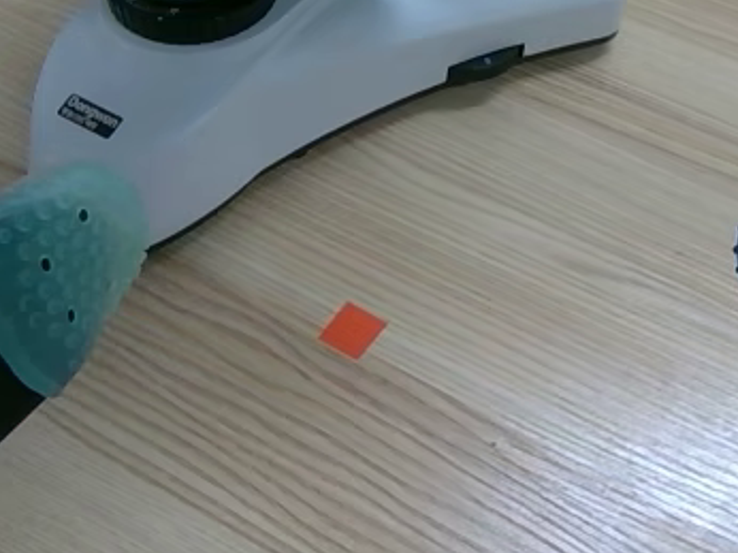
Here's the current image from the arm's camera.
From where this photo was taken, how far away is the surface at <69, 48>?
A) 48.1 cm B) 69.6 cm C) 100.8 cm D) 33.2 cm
D) 33.2 cm
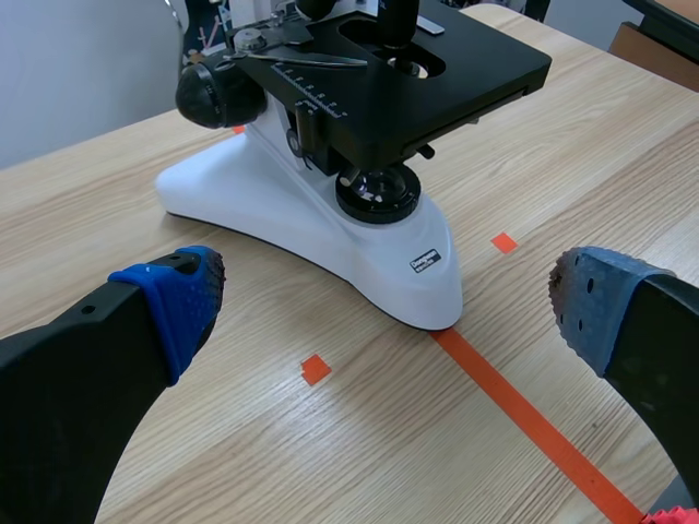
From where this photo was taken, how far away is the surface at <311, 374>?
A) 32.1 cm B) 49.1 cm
A) 32.1 cm
